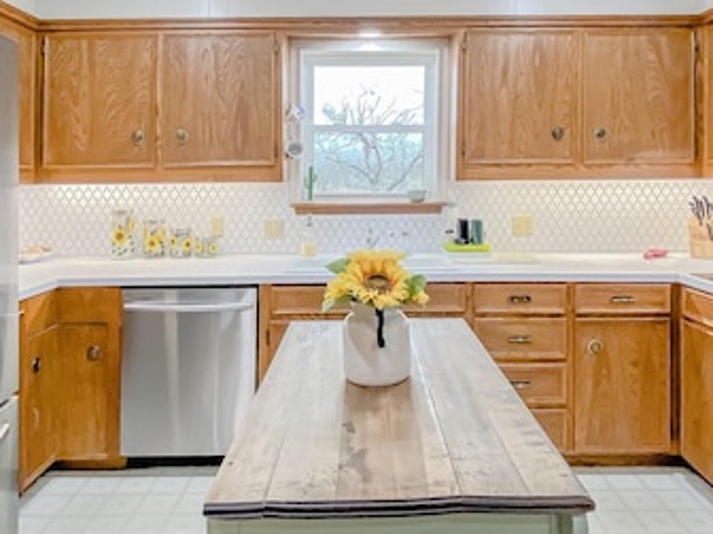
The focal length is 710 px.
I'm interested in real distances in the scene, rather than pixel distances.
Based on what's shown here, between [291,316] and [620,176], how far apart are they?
6.12ft

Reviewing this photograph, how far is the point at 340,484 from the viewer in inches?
46.9

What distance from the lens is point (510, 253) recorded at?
388 centimetres

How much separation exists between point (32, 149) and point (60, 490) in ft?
5.59

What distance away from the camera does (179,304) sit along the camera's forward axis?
339 cm

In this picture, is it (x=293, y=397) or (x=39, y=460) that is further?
(x=39, y=460)

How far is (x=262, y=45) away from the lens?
3724 mm

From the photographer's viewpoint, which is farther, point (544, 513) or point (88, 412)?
point (88, 412)

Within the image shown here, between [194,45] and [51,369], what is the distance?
1746 mm

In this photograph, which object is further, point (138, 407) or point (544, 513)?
point (138, 407)

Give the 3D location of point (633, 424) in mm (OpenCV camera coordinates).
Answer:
(1322, 749, 3323)

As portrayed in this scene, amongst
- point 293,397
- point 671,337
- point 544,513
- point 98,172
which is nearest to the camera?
point 544,513

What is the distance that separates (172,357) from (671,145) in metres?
2.73

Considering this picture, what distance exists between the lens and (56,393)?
11.2 ft

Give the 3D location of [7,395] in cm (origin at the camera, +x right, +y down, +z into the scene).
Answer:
(-103, 38, 222)

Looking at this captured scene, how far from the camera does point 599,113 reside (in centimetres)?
361

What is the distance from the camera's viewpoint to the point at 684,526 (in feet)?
9.15

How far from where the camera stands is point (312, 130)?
394 centimetres

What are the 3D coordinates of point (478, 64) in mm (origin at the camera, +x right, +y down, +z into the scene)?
(644, -1065, 3643)

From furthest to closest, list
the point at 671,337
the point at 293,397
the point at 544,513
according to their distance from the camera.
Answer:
the point at 671,337 > the point at 293,397 > the point at 544,513

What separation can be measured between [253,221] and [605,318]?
1957 millimetres

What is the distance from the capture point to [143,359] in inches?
135

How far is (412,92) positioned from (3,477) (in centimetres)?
269
